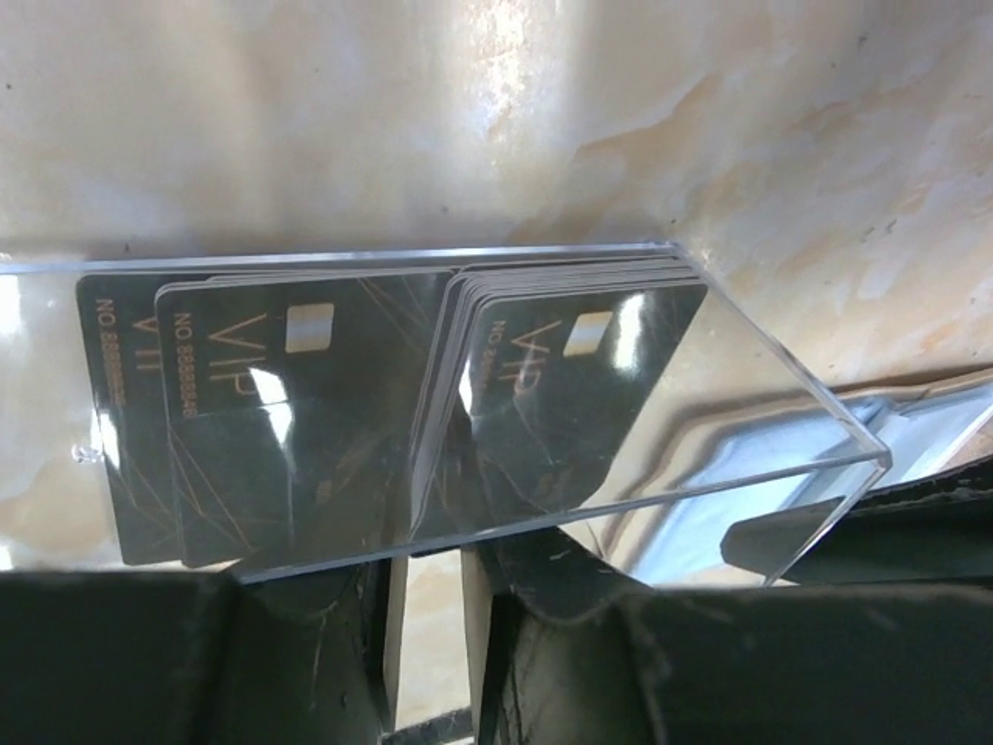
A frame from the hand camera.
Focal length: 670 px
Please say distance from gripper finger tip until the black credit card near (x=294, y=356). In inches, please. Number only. 1.8
